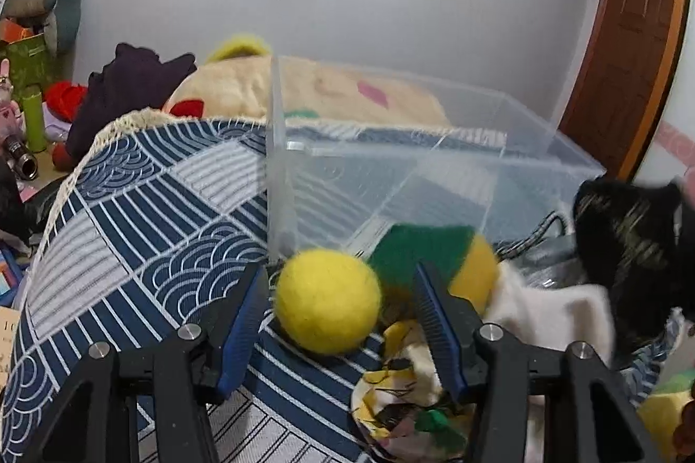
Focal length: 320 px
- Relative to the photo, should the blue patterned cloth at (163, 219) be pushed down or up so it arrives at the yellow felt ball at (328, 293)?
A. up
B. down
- B. down
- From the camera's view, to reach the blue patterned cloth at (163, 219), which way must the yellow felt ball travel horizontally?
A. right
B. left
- B. left
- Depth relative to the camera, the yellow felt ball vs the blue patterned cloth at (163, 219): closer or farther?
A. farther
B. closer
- B. closer
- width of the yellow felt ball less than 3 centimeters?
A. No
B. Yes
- A. No
